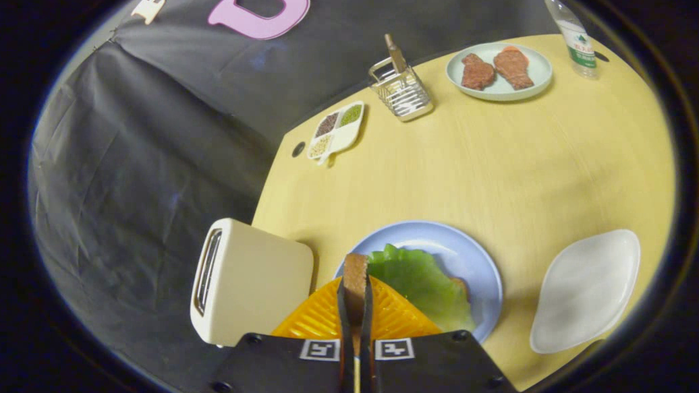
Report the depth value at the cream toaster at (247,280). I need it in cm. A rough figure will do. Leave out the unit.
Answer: 25
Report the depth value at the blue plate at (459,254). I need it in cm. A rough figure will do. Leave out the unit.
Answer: 20
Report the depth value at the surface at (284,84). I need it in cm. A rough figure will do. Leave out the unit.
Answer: 61
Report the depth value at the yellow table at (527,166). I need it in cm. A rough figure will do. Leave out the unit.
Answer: 20
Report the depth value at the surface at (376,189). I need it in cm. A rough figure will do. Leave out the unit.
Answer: 35
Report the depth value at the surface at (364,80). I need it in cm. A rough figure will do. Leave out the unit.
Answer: 59
